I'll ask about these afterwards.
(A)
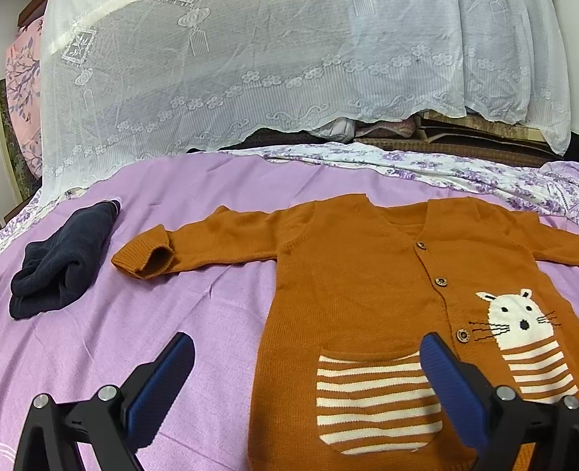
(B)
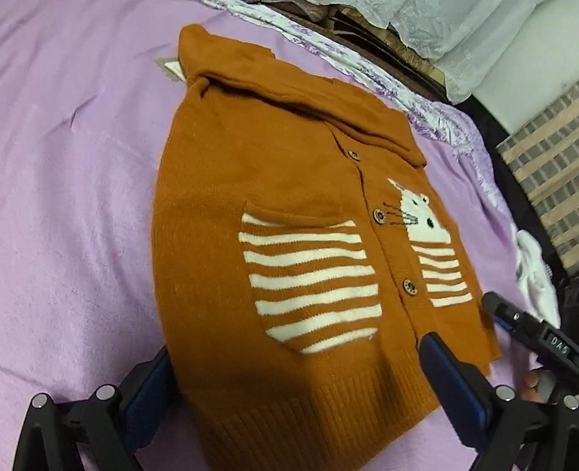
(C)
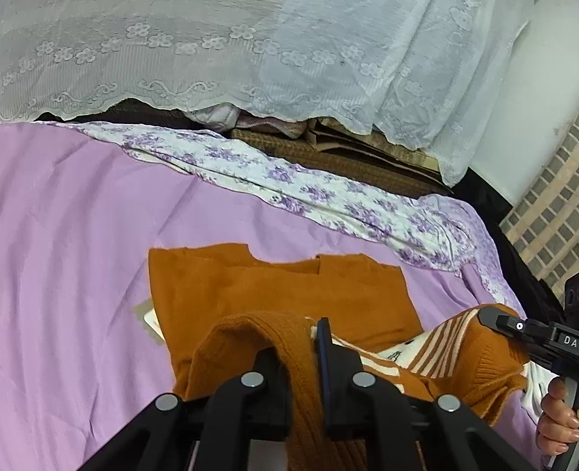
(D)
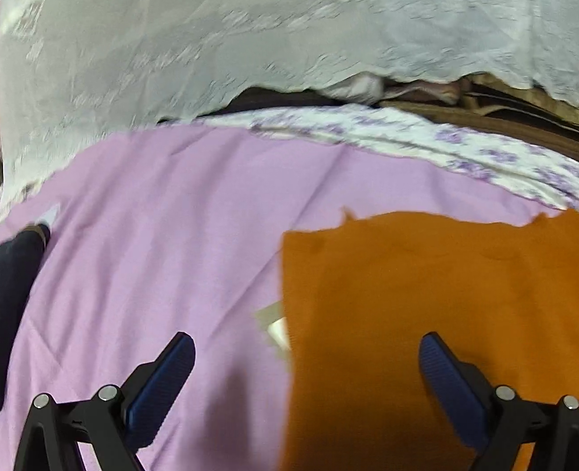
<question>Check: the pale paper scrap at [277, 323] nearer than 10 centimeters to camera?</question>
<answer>No.</answer>
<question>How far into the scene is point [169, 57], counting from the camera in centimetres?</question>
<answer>45.8</answer>
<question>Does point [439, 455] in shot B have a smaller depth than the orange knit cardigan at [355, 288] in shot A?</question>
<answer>Yes.</answer>
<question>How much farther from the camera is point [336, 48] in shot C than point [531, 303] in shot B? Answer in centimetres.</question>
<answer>17.1</answer>
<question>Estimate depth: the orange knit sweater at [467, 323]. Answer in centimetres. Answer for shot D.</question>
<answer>12.8</answer>
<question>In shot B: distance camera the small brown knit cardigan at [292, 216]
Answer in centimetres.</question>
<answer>15.5</answer>
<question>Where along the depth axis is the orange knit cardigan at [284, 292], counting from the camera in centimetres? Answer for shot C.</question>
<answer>29.1</answer>
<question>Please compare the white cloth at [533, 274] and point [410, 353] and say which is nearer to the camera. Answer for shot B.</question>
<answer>point [410, 353]</answer>
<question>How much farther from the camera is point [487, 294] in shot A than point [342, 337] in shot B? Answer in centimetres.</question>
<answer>7.8</answer>
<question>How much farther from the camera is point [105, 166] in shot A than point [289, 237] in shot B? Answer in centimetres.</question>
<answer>62.6</answer>
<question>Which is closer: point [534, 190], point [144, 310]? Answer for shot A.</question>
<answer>point [144, 310]</answer>
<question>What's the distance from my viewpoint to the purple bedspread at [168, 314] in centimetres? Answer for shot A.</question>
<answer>24.3</answer>
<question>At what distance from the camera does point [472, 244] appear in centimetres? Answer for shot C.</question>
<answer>57.3</answer>
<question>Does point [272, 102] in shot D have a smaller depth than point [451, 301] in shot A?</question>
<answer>No.</answer>
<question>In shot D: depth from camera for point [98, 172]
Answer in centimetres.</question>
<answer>36.7</answer>
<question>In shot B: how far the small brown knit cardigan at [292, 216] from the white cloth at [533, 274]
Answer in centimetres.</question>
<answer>44.8</answer>
